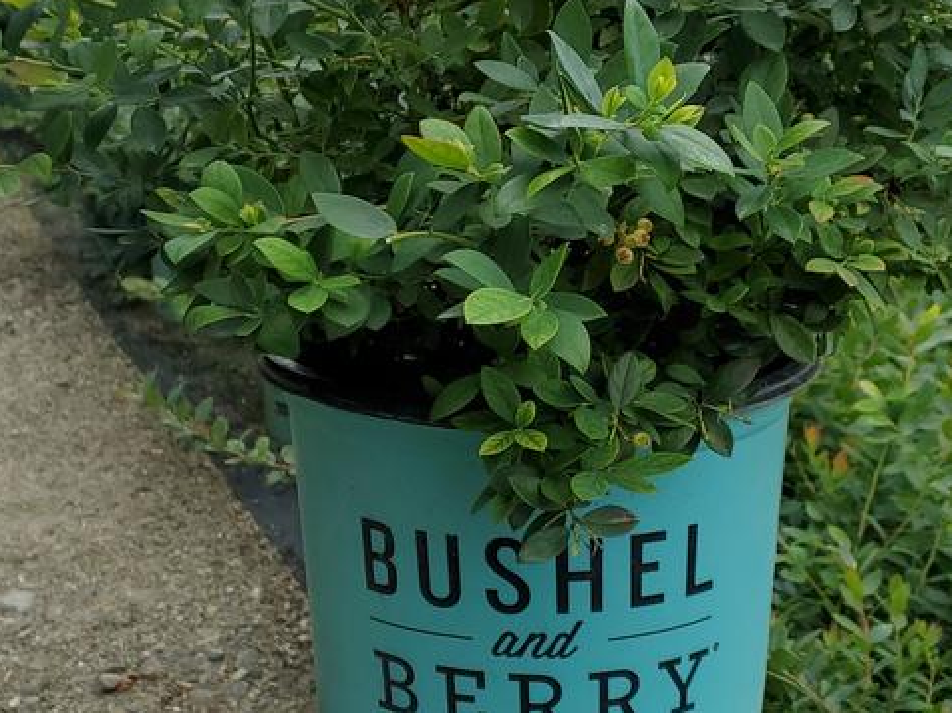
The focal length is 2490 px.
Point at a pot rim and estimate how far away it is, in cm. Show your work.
Location: (410, 416)
Edges: (271, 384), (815, 372)
Size in pixels = √((815 - 271)² + (384 - 372)²) = 544 px
Physical size ≈ 25.8 cm
Distance = focal length × physical size / size in pixels = 2490 × 25.8 / 544 = 118.1 cm
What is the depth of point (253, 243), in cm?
110.1
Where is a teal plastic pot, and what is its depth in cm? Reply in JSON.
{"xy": [531, 674], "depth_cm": 117.3}
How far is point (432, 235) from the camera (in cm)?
106.5
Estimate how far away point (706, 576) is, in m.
1.195
